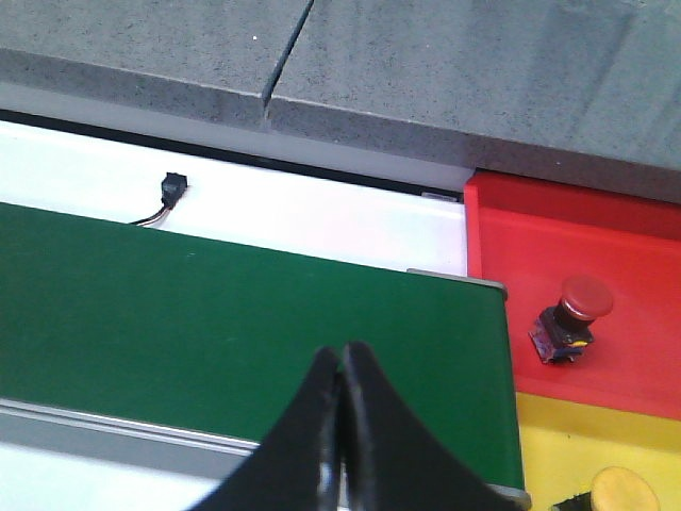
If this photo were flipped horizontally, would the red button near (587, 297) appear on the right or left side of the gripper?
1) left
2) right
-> 1) left
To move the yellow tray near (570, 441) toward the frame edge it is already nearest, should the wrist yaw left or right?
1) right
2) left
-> 2) left
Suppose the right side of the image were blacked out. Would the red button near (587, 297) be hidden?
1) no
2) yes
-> 2) yes
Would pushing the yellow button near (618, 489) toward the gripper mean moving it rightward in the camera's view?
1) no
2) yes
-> 1) no
